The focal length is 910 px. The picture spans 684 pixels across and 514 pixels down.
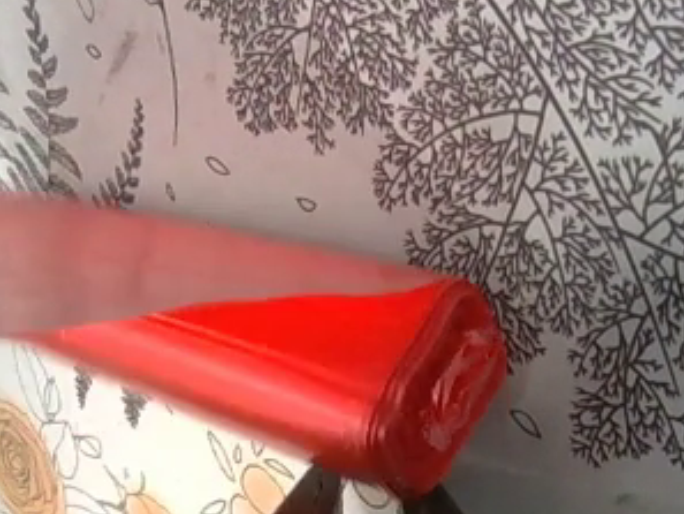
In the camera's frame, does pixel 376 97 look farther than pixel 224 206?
No

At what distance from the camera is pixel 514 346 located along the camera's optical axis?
0.429ft

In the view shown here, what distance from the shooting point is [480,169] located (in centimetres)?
12.8

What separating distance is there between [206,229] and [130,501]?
8.3 centimetres

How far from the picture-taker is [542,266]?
0.12m

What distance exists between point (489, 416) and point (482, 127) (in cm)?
4.3

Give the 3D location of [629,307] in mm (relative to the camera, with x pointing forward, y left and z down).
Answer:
(118, -38, 7)

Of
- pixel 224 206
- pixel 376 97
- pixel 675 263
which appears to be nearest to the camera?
pixel 675 263

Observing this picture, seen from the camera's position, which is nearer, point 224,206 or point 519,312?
point 519,312

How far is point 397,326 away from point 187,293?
0.04 metres

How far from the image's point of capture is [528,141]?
0.402 ft

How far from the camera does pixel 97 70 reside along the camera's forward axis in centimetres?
18.0

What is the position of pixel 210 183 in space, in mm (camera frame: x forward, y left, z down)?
(166, 23, -13)

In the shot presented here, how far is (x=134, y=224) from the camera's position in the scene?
0.17 metres

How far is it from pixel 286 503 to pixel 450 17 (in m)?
0.07

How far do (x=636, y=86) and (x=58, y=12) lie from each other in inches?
4.67

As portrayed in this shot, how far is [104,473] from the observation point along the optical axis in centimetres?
21.4

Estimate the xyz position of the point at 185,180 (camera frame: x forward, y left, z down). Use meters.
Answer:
(0.170, 0.029, -0.014)

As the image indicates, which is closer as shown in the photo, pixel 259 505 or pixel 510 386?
pixel 510 386

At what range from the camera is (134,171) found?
179mm

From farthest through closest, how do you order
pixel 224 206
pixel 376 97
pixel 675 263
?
pixel 224 206 → pixel 376 97 → pixel 675 263

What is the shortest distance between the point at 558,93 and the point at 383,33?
0.03 meters

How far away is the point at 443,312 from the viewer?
120 mm
